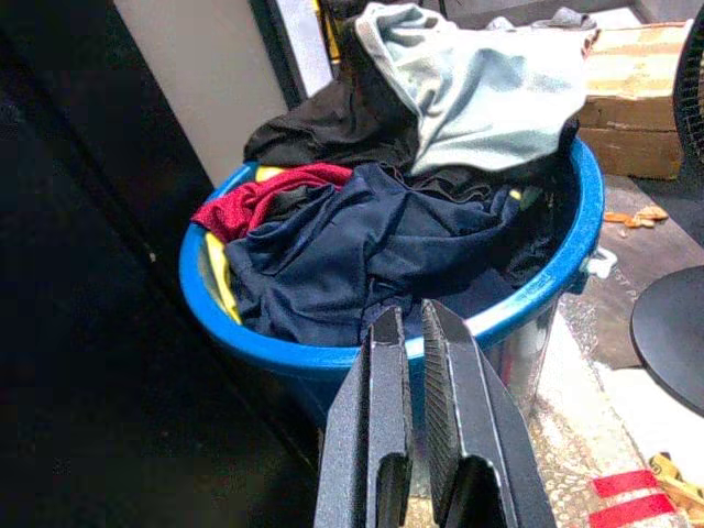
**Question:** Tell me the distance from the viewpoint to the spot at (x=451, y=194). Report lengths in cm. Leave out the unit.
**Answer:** 33.5

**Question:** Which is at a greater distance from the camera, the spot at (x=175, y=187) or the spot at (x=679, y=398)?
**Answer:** spot at (x=679, y=398)

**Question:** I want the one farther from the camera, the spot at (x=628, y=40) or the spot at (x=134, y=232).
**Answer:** spot at (x=628, y=40)

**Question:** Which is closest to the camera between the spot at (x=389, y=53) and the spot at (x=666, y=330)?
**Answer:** spot at (x=389, y=53)

